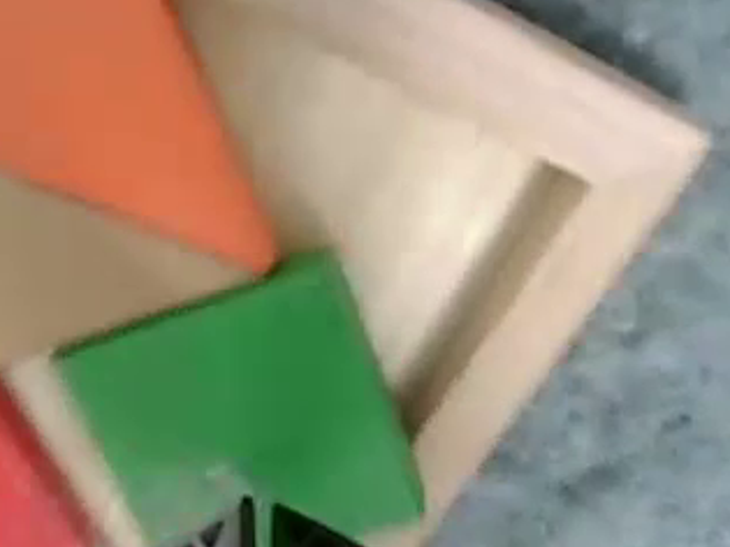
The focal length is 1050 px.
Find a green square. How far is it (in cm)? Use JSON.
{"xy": [230, 413], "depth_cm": 12.6}
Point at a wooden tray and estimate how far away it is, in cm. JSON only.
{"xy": [561, 133], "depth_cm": 10.4}
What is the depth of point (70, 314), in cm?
11.9
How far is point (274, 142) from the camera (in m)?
0.110
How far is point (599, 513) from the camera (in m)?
0.146
